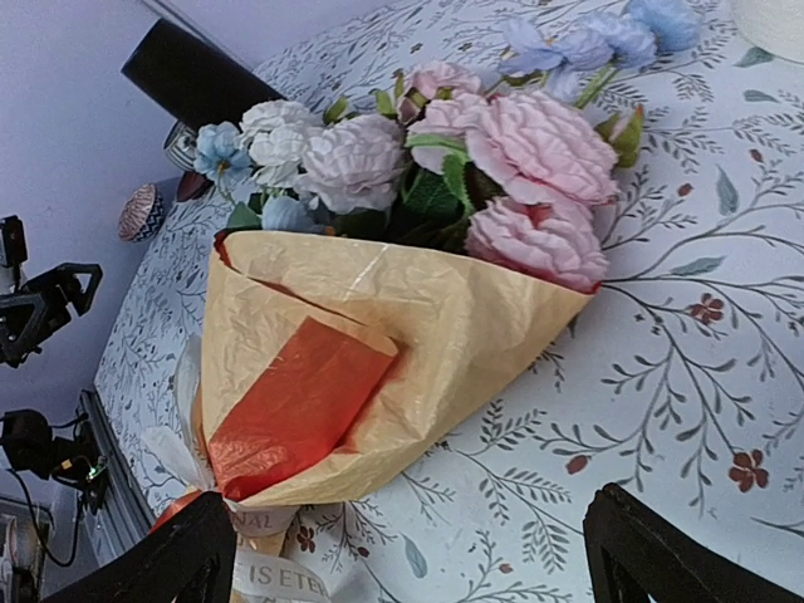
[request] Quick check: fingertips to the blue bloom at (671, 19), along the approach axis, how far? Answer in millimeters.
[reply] 180 millimeters.
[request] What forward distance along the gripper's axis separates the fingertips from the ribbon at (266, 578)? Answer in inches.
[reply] 1.5 inches.
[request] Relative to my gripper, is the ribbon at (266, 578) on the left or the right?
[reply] Left.
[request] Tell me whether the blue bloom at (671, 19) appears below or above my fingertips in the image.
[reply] Above.
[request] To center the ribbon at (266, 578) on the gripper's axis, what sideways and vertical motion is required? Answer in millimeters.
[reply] Left 70 millimeters and down 115 millimeters.
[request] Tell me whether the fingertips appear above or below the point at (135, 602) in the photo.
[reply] Above.
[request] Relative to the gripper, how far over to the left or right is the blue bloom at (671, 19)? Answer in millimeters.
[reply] Right 164 millimeters.
